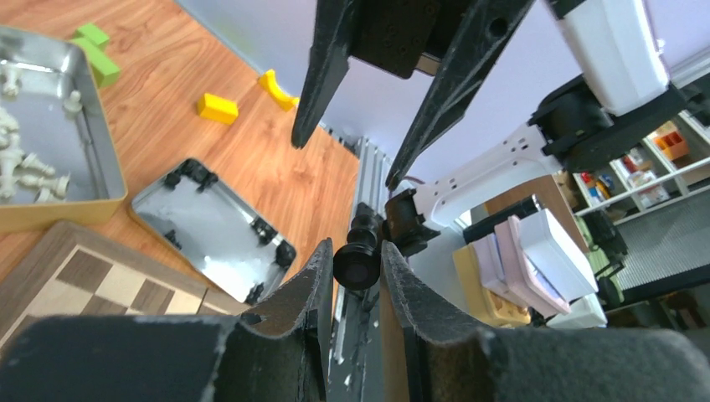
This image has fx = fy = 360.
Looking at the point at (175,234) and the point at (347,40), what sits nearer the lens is the point at (347,40).
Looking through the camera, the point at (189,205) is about 17.4 in away.
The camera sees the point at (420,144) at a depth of 6.5 in.
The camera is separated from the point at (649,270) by 147.5 in.
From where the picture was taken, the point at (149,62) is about 19.6 in away.
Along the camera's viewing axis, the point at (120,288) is 12.7 in out.
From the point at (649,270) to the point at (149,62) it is 185.9 in.
